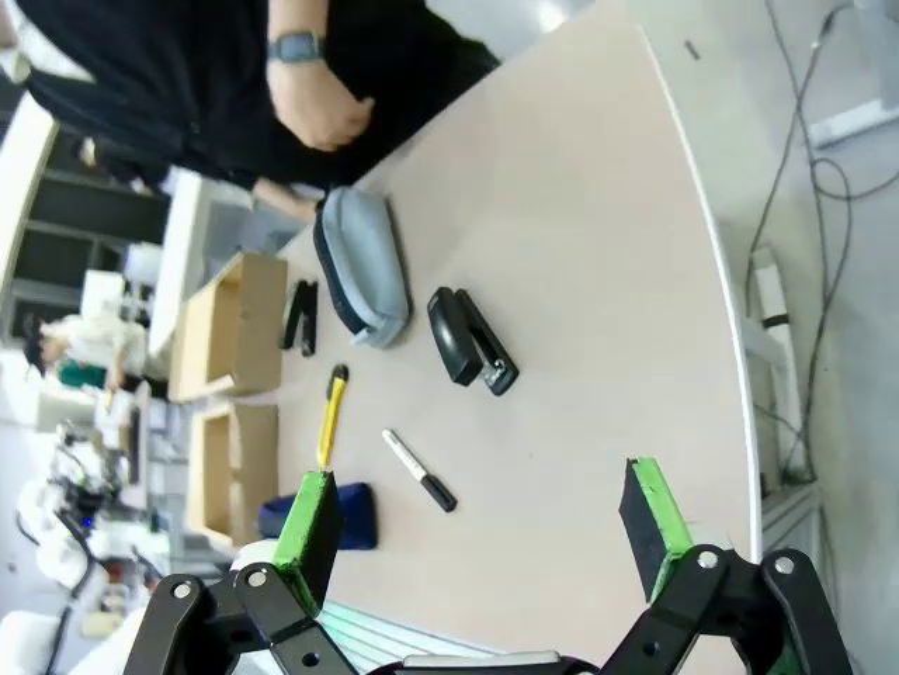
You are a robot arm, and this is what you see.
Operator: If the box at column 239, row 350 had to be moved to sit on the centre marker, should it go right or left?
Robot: right
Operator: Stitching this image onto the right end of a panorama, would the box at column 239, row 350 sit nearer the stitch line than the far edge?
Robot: yes
